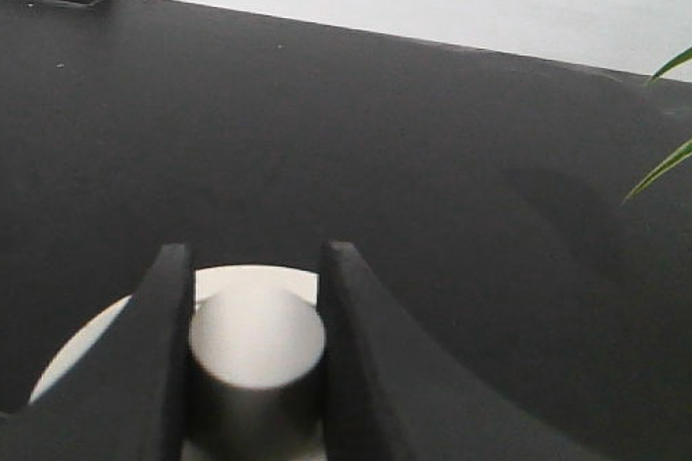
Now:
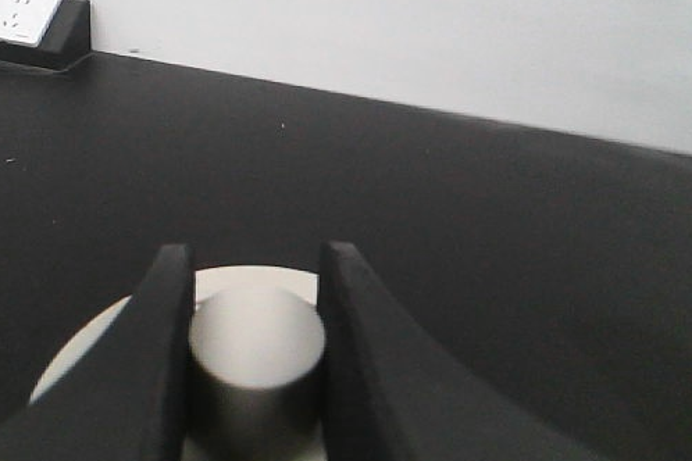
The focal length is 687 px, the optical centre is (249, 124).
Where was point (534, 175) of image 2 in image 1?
[488, 84]
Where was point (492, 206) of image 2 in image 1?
[452, 103]
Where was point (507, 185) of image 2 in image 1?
[466, 90]
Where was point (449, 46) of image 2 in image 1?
out of view
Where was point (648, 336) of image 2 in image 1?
[565, 184]
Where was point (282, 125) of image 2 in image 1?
[280, 47]
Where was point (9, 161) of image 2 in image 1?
[59, 67]
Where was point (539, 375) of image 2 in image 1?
[479, 203]
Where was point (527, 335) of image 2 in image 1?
[472, 181]
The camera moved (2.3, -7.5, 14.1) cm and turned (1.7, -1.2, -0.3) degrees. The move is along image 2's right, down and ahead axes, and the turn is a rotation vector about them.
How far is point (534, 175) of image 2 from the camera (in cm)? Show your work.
In image 1: (488, 84)
Lens distortion: small
Corrected for the turn = (488, 84) rotated by (-1.7, 1.2, 0.3) degrees = (504, 105)
Disparity in y = 105 − 175 = -70 px
Pixels from centre = 105 − 124 = -19 px
Depth = (focal length × move down − pixels from centre × move ahead) ÷ disparity = (687 × (-7.5) − (-19) × 14.1) ÷ (-70) = (-5152.5 − (-267.9)) ÷ (-70) = -4884.6 ÷ (-70) = 69.8 cm
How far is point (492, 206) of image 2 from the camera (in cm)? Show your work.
In image 1: (452, 103)
Lens distortion: small
Corrected for the turn = (452, 103) rotated by (-1.7, 1.2, 0.3) degrees = (468, 124)
Disparity in y = 124 − 206 = -82 px
Pixels from centre = 124 − 124 = 0 px
Depth = (focal length × move down − pixels from centre × move ahead) ÷ disparity = (687 × (-7.5) − 0 × 14.1) ÷ (-82) = (-5152.5 − 0) ÷ (-82) = -5152.5 ÷ (-82) = 62.8 cm
